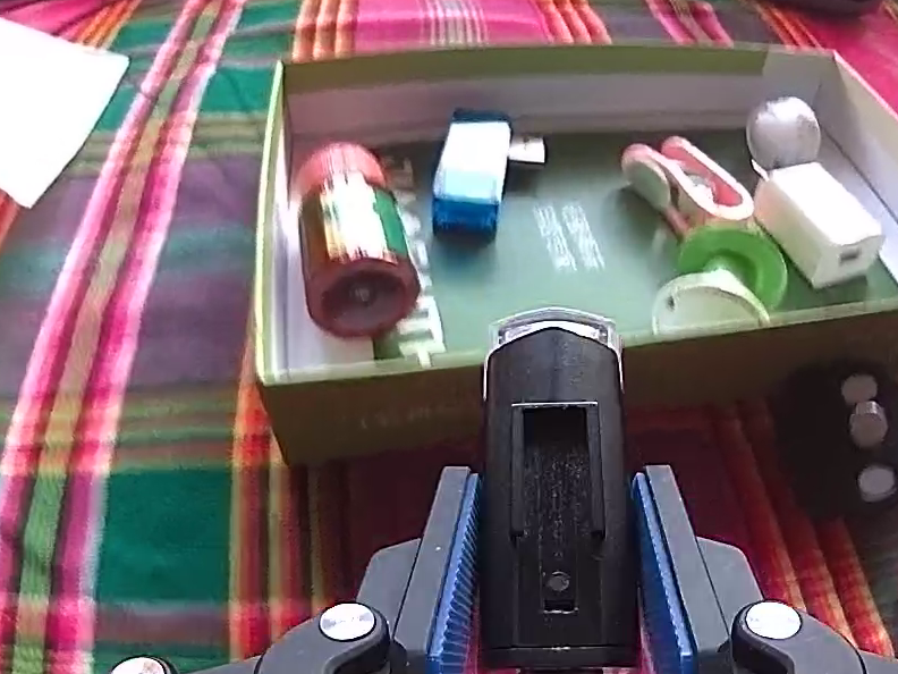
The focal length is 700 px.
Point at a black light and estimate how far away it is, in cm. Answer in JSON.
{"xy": [553, 422], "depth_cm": 11.6}
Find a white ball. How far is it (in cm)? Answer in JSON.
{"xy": [782, 127], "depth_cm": 25.9}
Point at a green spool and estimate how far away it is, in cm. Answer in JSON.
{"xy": [718, 275], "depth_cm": 19.4}
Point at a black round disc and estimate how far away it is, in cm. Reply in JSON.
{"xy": [854, 445], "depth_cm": 17.1}
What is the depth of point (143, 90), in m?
0.28
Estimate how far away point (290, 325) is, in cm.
19.3
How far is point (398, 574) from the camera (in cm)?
8.9
